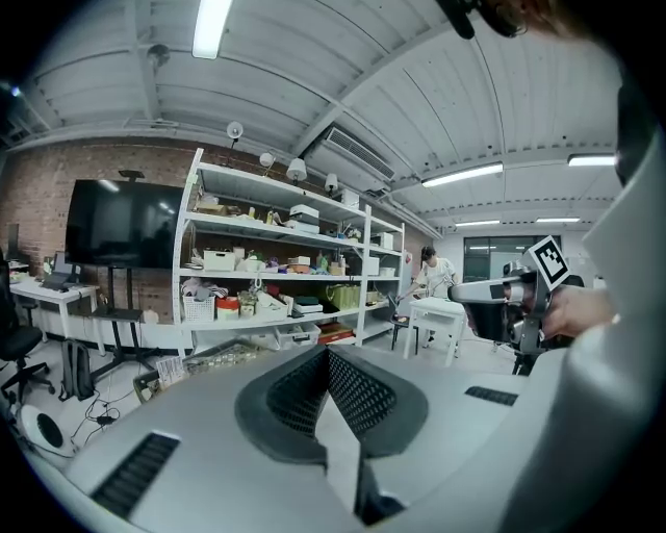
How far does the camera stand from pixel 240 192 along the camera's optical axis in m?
1.422

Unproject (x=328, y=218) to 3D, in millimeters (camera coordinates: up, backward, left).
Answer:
(708, -2217, 2)

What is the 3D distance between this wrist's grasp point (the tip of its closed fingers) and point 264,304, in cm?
126.0

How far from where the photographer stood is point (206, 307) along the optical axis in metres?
1.005

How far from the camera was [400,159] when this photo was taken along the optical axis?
204.8cm

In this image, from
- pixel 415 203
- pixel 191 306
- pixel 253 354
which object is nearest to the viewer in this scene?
pixel 253 354

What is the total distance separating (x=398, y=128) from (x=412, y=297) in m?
3.117

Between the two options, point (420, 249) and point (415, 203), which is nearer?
point (415, 203)

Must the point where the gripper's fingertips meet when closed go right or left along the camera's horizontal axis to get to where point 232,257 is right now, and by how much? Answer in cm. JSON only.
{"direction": "left", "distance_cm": 73.5}

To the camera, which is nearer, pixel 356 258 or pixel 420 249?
pixel 356 258

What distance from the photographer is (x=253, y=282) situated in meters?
1.396

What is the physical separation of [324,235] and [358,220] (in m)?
0.818

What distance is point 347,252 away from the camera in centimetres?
254.1

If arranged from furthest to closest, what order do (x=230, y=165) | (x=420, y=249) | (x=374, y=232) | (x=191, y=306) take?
(x=420, y=249) > (x=374, y=232) > (x=230, y=165) > (x=191, y=306)

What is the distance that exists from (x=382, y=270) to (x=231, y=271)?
2.052 meters

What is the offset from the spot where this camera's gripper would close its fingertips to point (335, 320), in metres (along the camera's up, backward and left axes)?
(-0.795, -2.307, -0.106)

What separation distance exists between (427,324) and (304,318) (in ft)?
4.304

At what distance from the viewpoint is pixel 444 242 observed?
504.7 centimetres

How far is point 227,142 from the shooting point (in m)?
1.380

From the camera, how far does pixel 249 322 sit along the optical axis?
1204 mm

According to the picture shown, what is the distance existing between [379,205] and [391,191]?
389mm

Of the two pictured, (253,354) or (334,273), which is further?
(334,273)

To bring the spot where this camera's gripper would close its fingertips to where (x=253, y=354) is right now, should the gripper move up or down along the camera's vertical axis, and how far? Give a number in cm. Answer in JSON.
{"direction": "down", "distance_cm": 39.9}

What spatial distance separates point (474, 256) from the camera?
4.341 metres

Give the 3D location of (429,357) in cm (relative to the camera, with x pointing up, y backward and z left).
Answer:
(-120.6, -170.2, -133.7)

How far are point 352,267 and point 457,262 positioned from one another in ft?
15.794

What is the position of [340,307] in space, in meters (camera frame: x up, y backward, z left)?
(-0.480, -1.802, -0.145)
